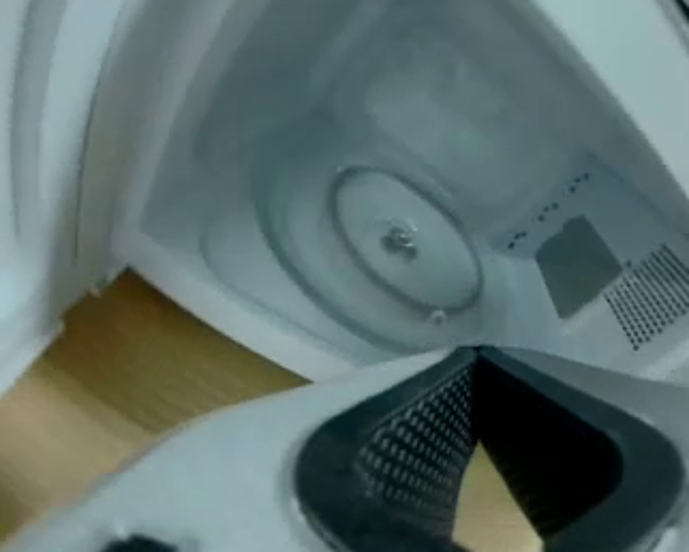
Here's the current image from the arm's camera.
vent grille (x, y): (657, 287)
plate pixel: (396, 240)
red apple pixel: Not in view
